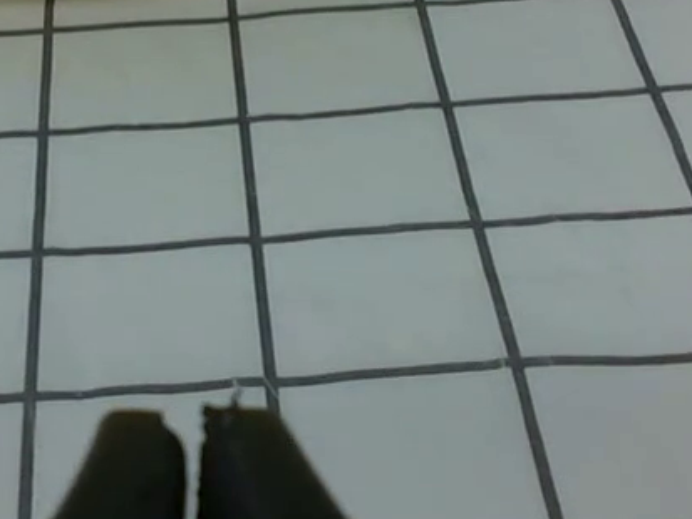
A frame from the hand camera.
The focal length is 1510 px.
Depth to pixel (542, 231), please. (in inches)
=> The camera is 12.9 inches from pixel (542, 231).
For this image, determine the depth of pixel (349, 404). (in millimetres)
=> 294 millimetres or so.
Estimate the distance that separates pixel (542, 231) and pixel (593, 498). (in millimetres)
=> It's about 67 millimetres.
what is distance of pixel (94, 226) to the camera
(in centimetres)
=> The depth is 32.5 centimetres.
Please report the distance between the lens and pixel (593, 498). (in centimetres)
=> Somewhere near 28.1 centimetres.
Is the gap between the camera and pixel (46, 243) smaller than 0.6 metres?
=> Yes
